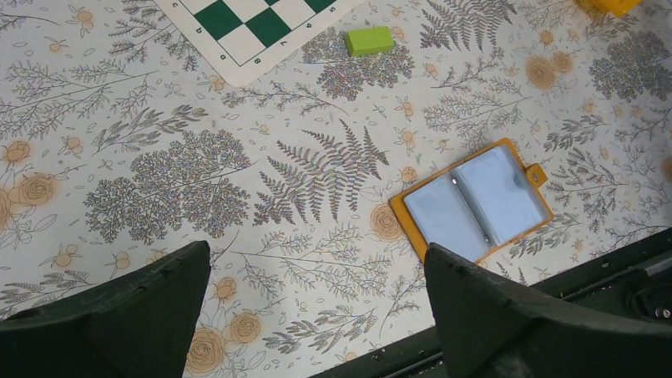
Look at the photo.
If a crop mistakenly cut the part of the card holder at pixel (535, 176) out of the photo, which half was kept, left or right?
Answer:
left
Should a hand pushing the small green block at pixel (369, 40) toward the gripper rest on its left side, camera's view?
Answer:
no
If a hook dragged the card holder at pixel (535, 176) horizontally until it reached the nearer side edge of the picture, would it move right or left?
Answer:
right
